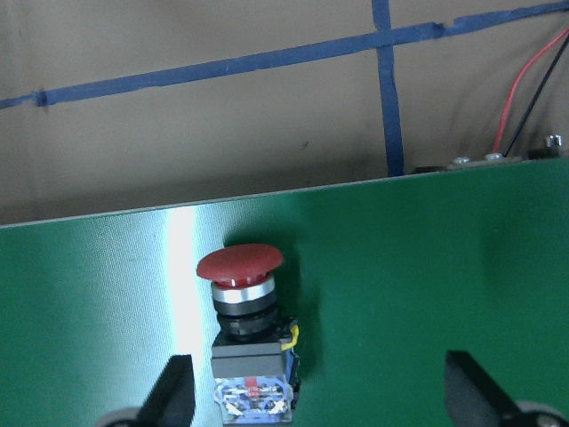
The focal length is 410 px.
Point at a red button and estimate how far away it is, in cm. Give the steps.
Pixel: (242, 266)
Edge pixels: (196, 271), (282, 261)
Span in the image = sqrt((282 - 196)^2 + (271 - 261)^2) = 87 px
True span ≈ 3.9 cm
Distance = focal length * true span / span in the image = 410 * 3.9 / 87 = 18.4 cm
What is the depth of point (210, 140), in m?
0.277
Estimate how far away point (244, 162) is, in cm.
27.5
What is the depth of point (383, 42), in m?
0.255
